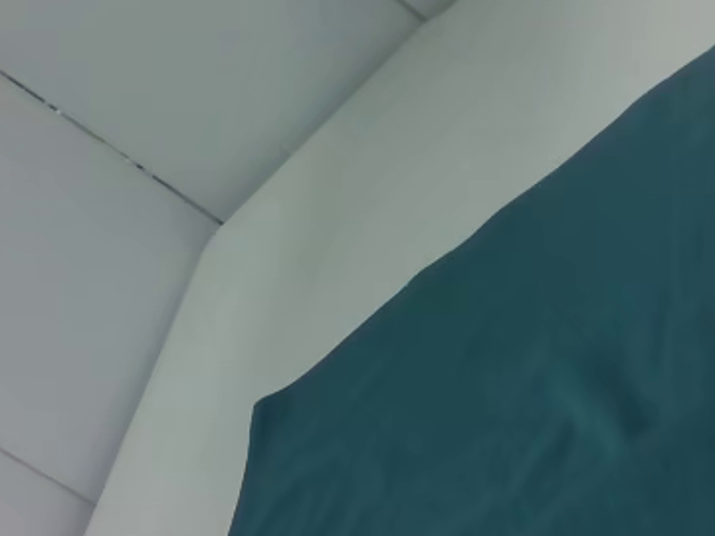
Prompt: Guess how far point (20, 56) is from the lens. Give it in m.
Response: 1.22

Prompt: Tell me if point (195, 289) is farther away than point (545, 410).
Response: yes

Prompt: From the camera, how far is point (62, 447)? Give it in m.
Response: 1.13

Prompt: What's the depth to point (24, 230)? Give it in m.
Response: 1.21

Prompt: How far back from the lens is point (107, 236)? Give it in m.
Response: 1.26

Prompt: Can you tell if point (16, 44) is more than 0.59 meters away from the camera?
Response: yes

